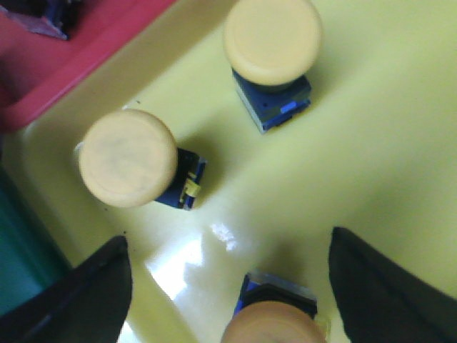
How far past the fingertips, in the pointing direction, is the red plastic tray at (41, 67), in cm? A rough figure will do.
14

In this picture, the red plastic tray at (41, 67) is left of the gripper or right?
left

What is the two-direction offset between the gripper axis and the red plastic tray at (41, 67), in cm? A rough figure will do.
left 12 and up 5

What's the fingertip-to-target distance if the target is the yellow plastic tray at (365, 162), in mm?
115

